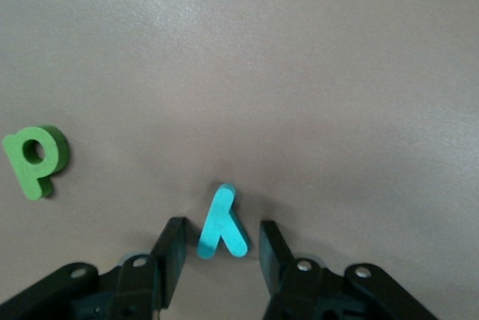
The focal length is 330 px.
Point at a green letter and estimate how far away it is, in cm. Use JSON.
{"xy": [34, 168], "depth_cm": 14.9}
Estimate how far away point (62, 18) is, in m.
0.15
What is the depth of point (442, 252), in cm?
15.2
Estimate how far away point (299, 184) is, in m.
0.15
